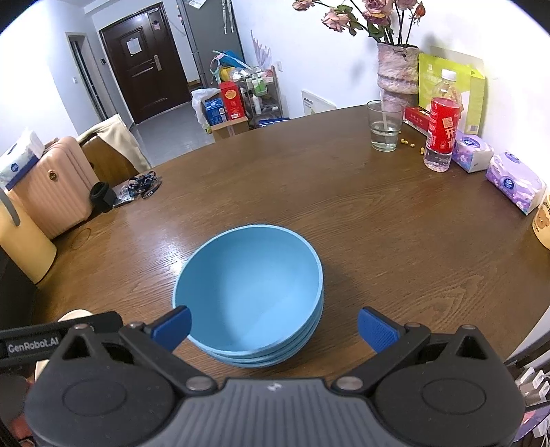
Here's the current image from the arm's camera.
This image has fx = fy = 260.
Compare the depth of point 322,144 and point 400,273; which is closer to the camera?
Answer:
point 400,273
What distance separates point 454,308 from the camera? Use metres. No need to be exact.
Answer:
0.3
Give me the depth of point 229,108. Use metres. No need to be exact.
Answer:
1.8
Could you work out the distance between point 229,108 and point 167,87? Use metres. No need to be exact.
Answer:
3.1
